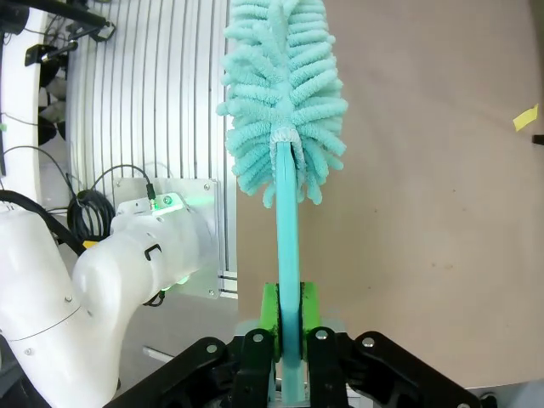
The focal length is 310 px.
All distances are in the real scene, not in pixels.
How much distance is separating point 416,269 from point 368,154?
0.505 ft

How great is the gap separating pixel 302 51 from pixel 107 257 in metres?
0.287

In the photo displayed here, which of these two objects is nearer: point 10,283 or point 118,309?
point 10,283

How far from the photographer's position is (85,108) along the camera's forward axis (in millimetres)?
487

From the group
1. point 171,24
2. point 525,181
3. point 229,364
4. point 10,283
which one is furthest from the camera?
point 171,24

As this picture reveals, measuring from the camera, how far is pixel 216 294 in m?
0.476

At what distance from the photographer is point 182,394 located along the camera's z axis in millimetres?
82

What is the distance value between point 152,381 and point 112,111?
49.9 cm

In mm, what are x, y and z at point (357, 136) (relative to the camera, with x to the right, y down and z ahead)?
(108, -88, 339)

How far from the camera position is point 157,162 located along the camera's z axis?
457mm

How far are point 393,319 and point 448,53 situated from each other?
1.115 ft

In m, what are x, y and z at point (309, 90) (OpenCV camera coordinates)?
(0.021, -0.056, 0.133)

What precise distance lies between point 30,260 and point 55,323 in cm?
6.6

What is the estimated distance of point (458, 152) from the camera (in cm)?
30.1

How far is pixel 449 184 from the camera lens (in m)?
0.313

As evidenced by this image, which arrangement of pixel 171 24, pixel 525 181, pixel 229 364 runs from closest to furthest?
pixel 229 364, pixel 525 181, pixel 171 24

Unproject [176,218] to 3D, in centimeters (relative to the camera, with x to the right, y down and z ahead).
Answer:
(-12.0, 0.7, 41.8)

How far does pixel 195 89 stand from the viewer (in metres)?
0.407

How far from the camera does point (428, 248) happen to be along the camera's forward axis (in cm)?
33.9

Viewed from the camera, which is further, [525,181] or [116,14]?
[116,14]

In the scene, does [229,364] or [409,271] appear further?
[409,271]

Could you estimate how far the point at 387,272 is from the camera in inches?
14.35

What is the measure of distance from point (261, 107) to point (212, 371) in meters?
0.109
